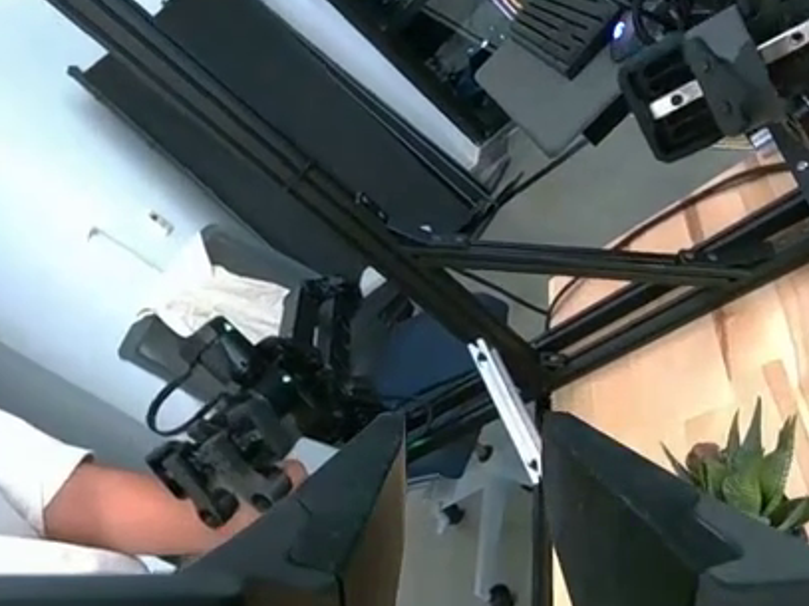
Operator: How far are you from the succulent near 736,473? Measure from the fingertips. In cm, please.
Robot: 31 centimeters.
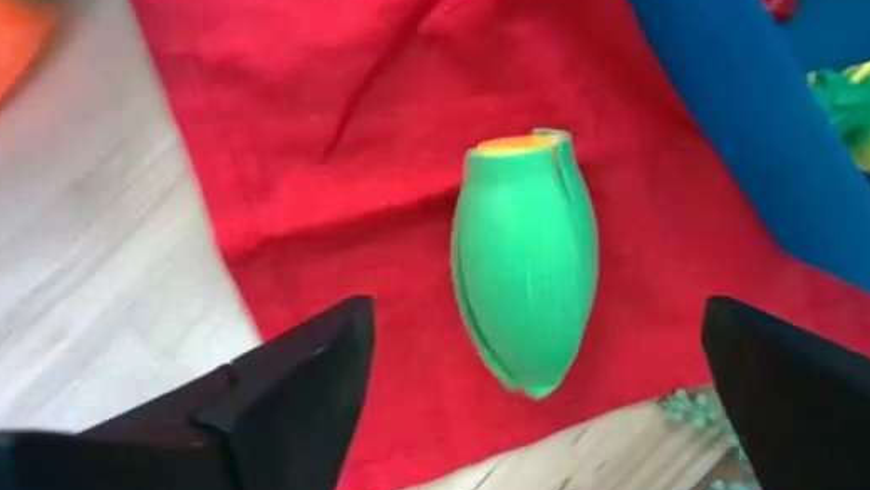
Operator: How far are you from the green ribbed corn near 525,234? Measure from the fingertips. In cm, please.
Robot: 6 centimeters.
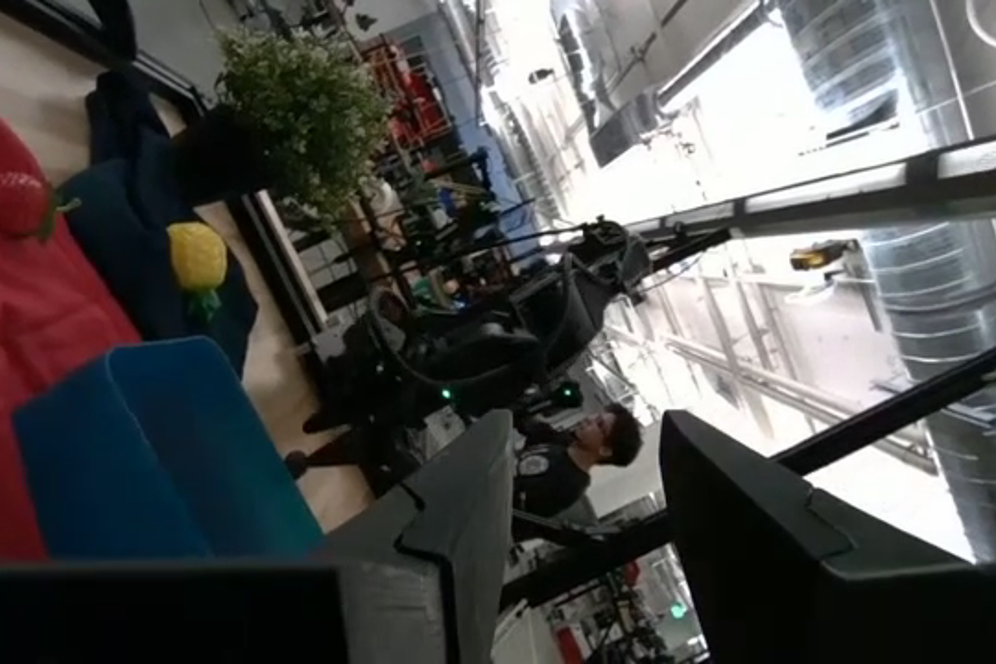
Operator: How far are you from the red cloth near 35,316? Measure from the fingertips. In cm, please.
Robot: 36 centimeters.
